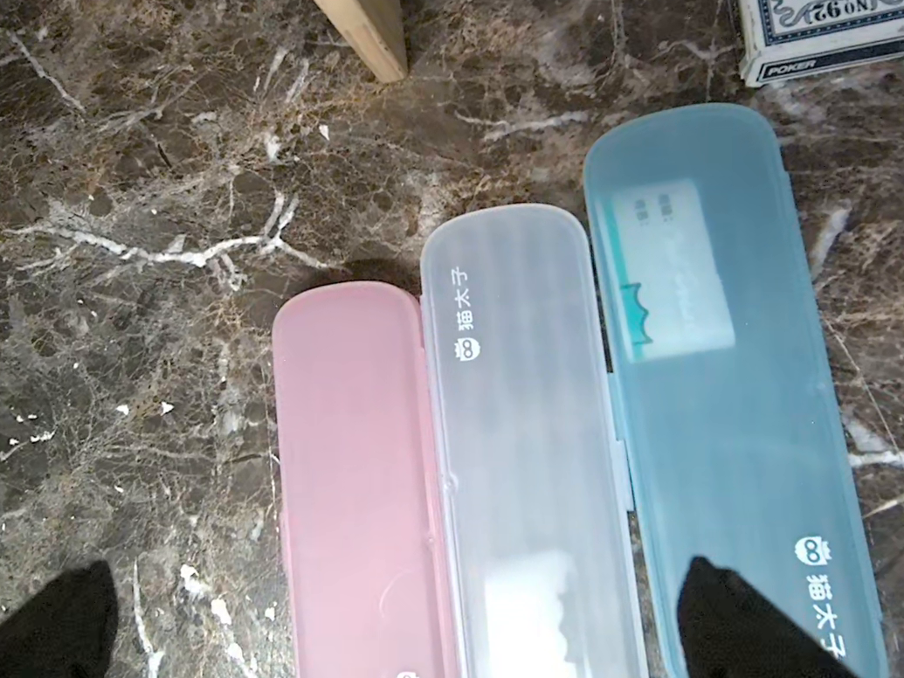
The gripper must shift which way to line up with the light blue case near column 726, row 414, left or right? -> right
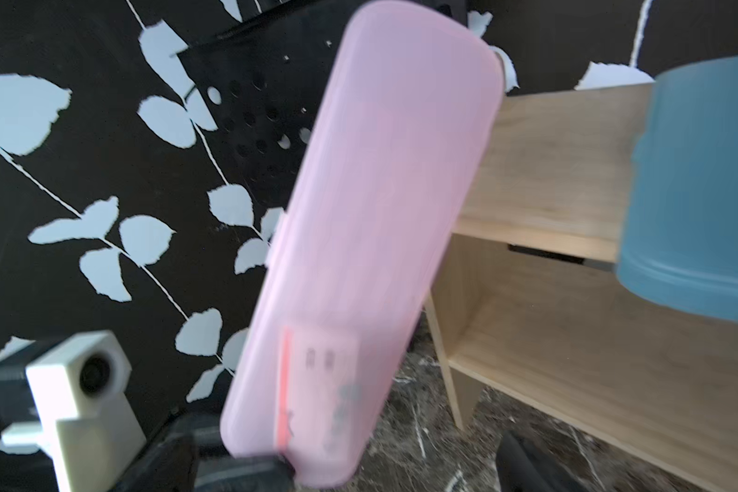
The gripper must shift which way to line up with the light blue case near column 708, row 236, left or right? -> right
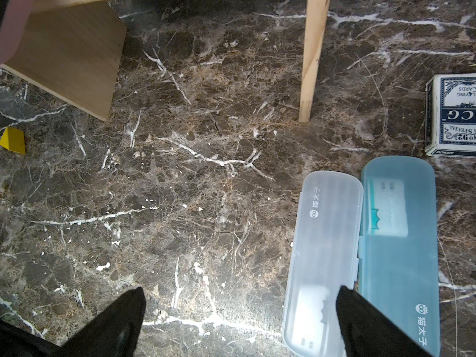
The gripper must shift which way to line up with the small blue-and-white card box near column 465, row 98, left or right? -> right
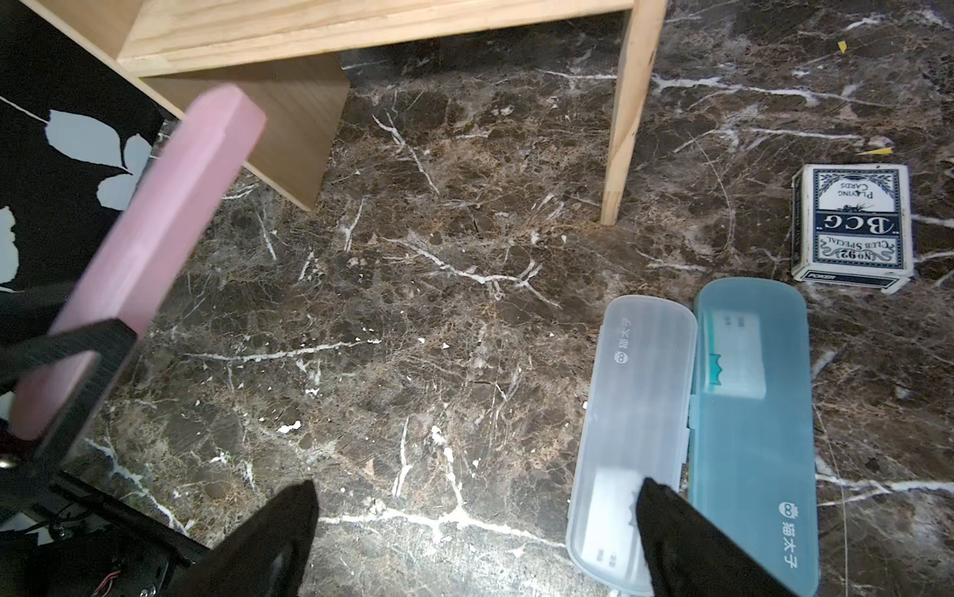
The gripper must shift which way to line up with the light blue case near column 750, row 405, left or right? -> right
